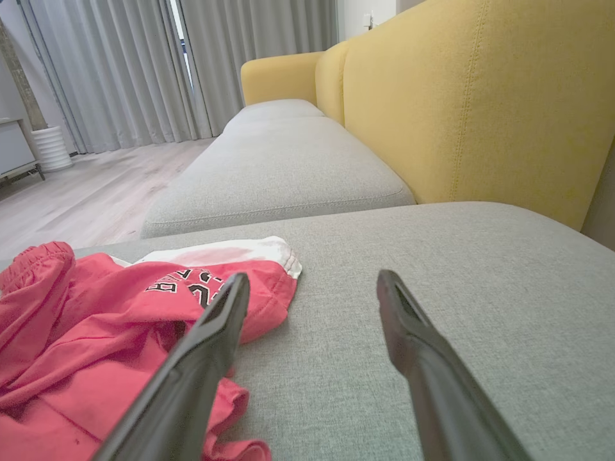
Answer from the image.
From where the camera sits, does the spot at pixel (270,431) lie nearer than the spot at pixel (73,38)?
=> Yes
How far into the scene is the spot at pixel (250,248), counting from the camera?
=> 286 mm
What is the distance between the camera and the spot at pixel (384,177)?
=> 662 mm
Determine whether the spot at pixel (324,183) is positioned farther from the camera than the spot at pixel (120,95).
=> No
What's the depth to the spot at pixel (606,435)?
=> 151 mm
